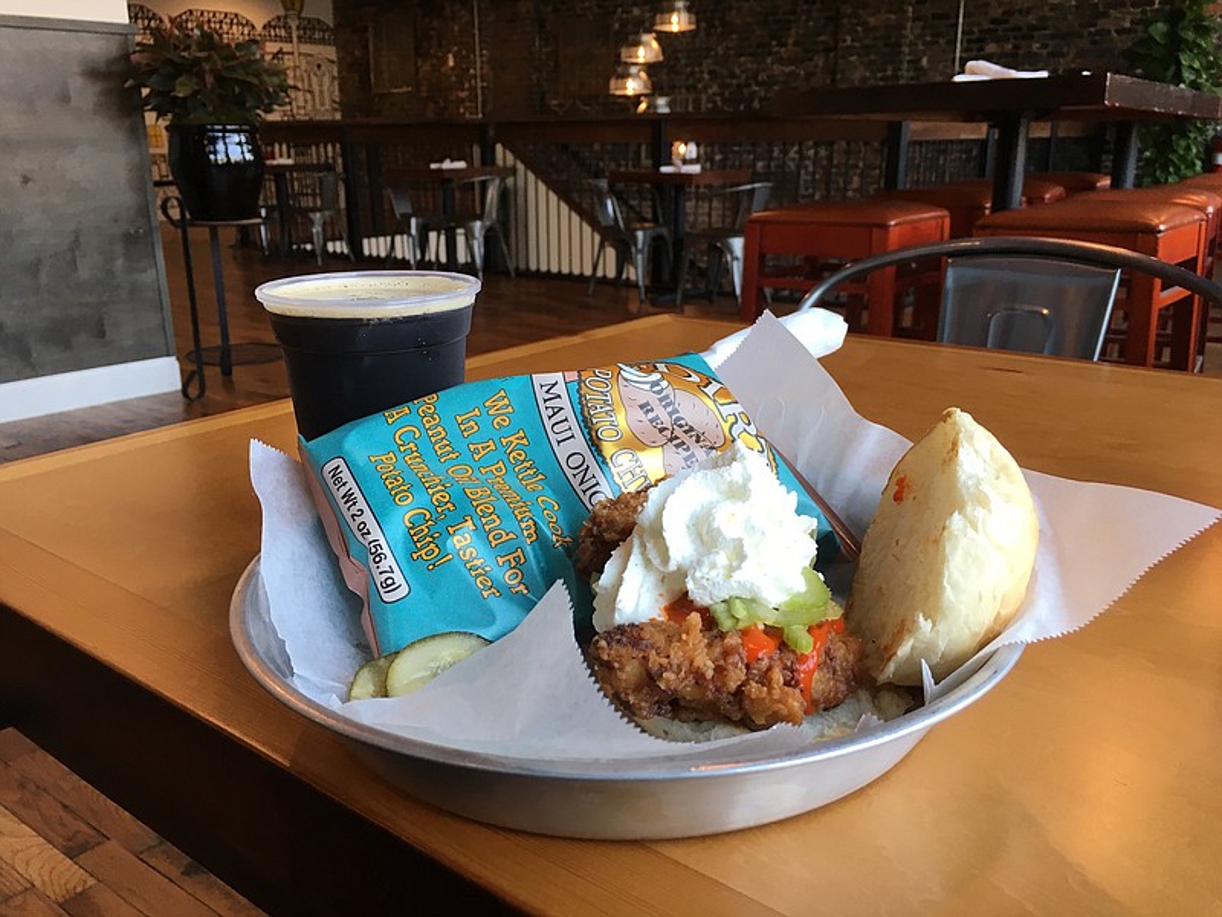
the dark drink in cup span across (inches): 3.1
the metal serving tray overall length (inches): 9.1
nearer to lens (the metal serving tray / the dark drink in cup): metal serving tray
